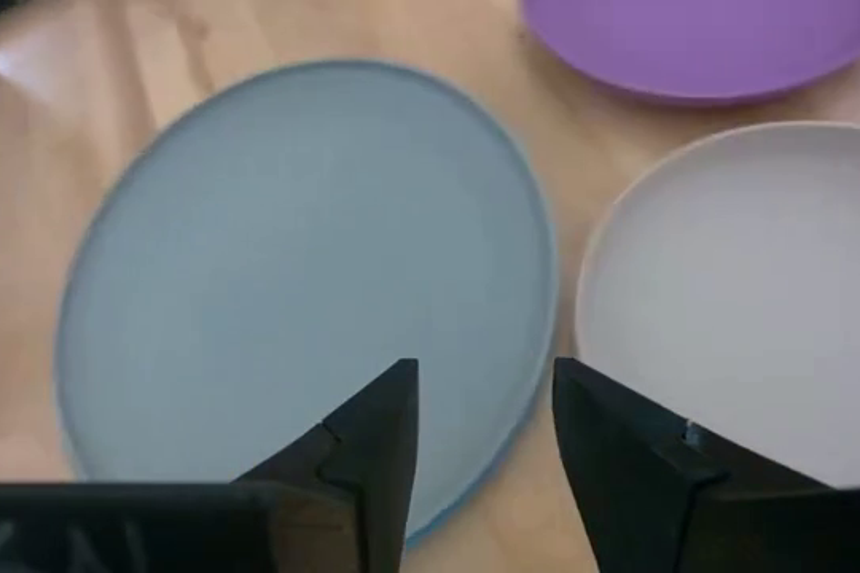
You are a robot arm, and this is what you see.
Measured from the camera, the grey plate located at [304, 272] is 28 centimetres away.
Looking down the gripper's axis, the fingertips are behind the white plate located at [765, 287] by 12 centimetres.
The arm's lateral step to align the jaws with the grey plate located at [304, 272] is 8 centimetres to the left.
Compared with the jaws, the white plate located at [765, 287] is off to the right.
